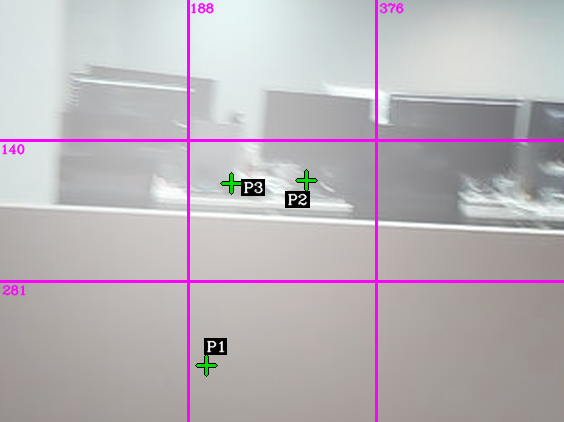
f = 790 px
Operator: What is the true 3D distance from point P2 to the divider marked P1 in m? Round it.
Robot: About 2.7 m.
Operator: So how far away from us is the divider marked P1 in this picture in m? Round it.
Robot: Approximately 0.7 m.
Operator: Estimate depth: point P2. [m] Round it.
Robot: Around 3.4 m.
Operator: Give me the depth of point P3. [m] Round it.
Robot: Roughly 3.4 m from the viewpoint.
